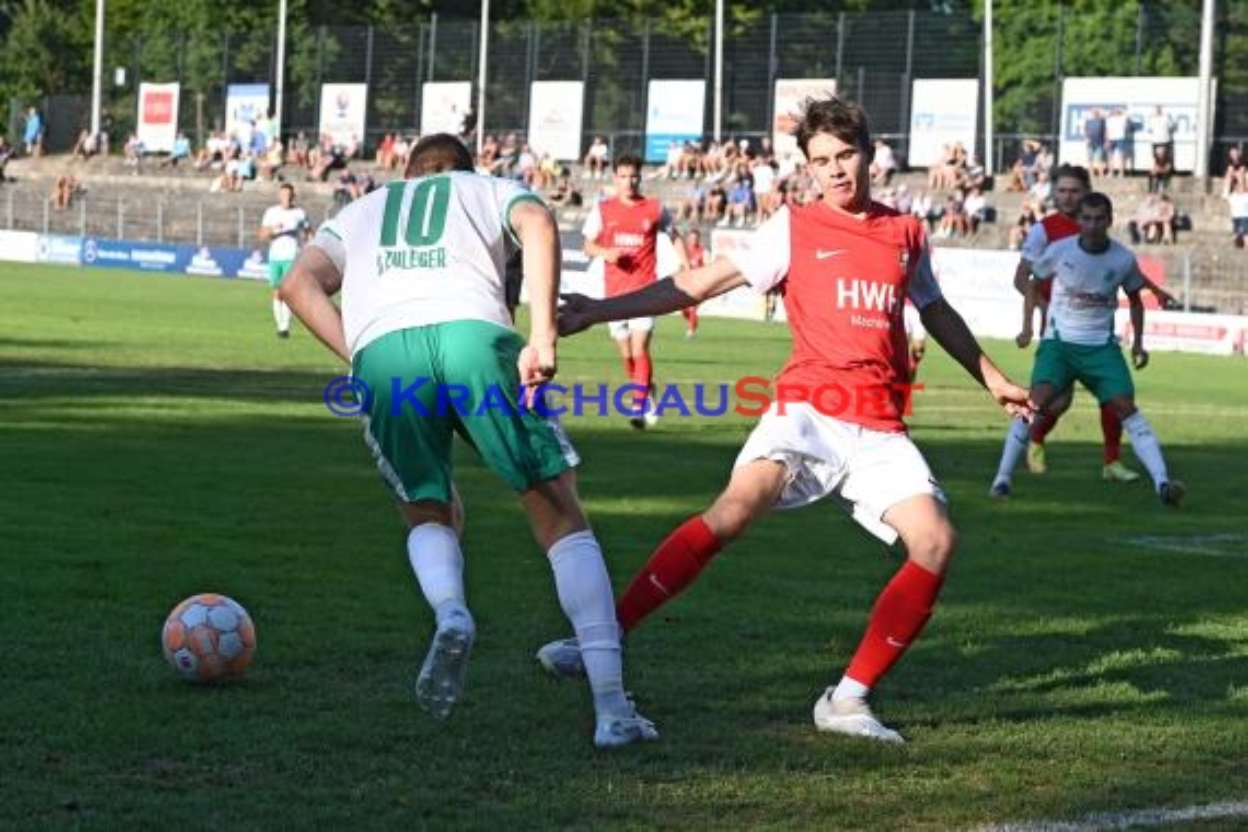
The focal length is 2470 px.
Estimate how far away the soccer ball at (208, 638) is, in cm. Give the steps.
Opposite edges: (160, 638), (256, 638)
Actual size ≈ 29.9 cm
Size in the image = 256 - 160 = 96 px
Depth = focal length · actual size / size in the image = 2470 · 29.9 / 96 = 769.3 cm
